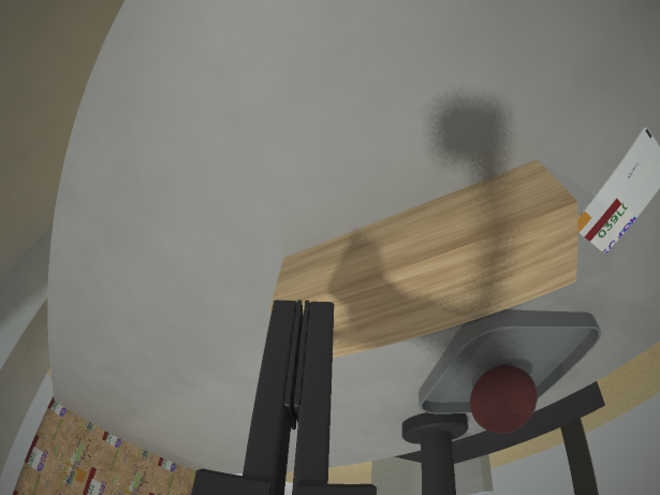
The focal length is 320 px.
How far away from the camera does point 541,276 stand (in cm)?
14.1

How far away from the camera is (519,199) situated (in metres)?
0.13

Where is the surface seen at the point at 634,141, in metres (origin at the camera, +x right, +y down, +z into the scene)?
(0.186, -0.064, 0.126)

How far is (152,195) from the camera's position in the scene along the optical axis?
180 millimetres

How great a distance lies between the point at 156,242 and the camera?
0.20 m

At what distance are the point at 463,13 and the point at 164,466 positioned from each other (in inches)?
52.66

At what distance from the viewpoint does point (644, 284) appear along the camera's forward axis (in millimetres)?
196

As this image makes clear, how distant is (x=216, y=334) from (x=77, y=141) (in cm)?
19.6

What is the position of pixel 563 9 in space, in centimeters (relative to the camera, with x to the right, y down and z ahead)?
(11.1, -11.2, 9.3)

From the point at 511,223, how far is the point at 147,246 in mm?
228

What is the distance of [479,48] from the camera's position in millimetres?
116

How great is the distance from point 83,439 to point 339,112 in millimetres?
1225

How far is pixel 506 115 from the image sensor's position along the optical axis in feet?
0.44

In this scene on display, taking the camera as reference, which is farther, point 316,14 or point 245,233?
point 245,233

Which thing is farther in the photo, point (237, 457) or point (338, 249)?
point (237, 457)

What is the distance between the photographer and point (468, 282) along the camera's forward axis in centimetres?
14.7

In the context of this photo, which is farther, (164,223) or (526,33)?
(164,223)
